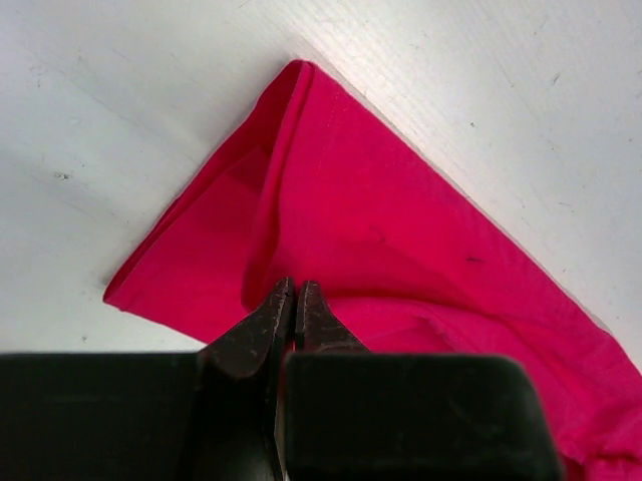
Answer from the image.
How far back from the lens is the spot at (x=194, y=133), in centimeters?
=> Approx. 19.5 cm
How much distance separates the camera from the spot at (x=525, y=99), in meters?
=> Approx. 0.222 m
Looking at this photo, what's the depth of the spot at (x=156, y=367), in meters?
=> Approx. 0.034 m
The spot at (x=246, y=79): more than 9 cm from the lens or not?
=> Yes
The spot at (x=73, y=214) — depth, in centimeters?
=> Approx. 20.3 cm
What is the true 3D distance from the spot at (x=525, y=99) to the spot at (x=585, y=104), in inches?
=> Approx. 1.7 in
